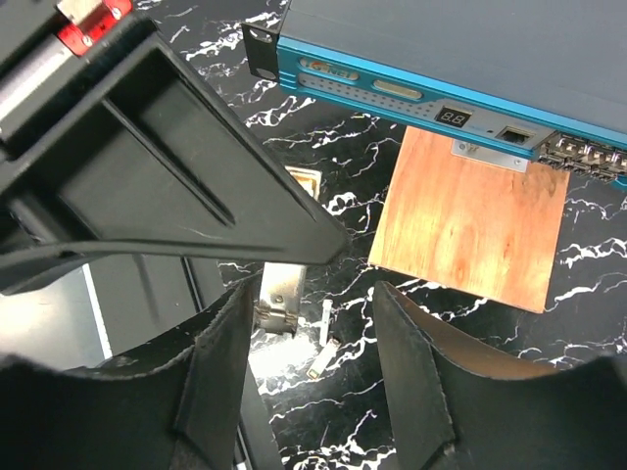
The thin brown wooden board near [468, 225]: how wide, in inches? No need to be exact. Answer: 9
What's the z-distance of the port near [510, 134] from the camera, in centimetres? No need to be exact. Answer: 21
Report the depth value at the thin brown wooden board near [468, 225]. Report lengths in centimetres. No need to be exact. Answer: 49
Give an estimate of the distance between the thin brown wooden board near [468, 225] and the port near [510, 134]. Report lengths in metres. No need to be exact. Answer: 0.30
